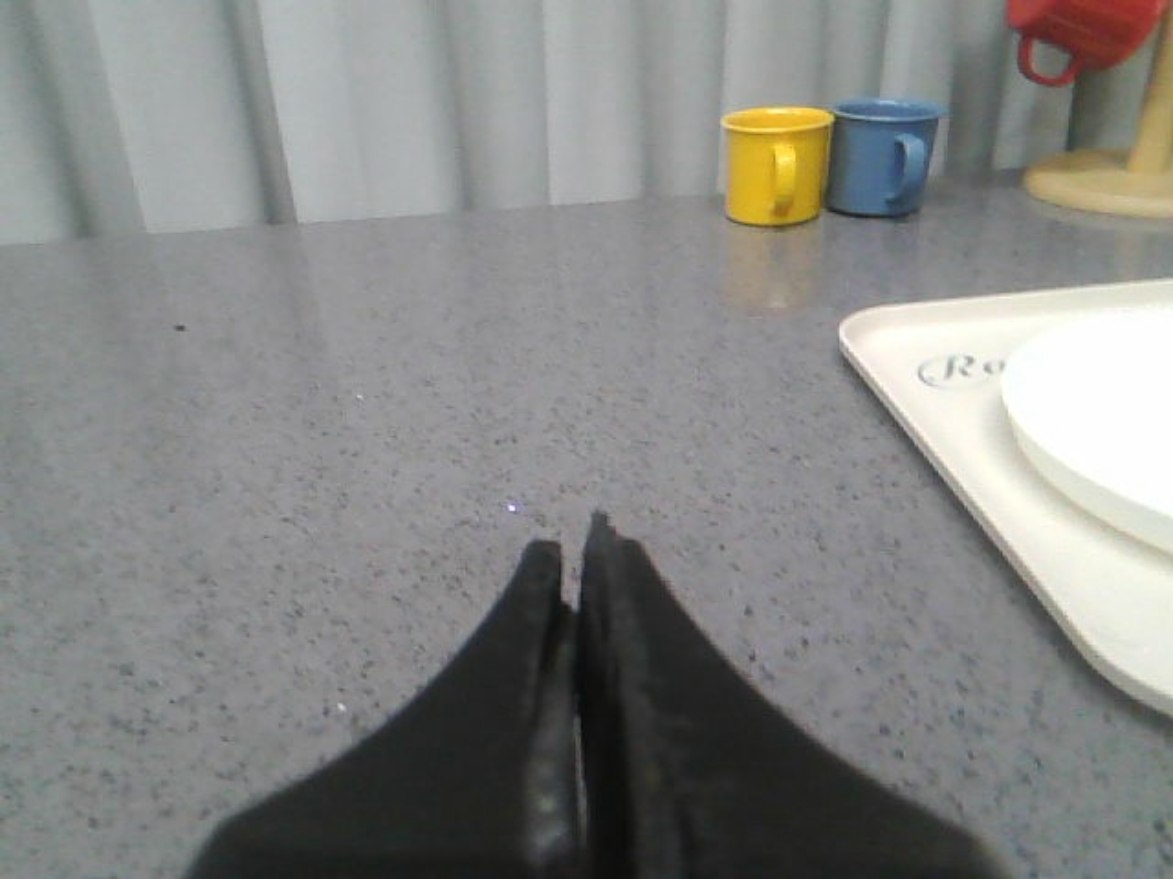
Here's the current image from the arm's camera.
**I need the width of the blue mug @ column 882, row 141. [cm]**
6.5

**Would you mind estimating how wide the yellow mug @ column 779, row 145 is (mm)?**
67

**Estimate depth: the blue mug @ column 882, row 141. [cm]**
59.8

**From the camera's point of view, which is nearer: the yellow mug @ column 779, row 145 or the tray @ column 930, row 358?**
tray

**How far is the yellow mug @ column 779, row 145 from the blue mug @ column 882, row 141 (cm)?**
6.9

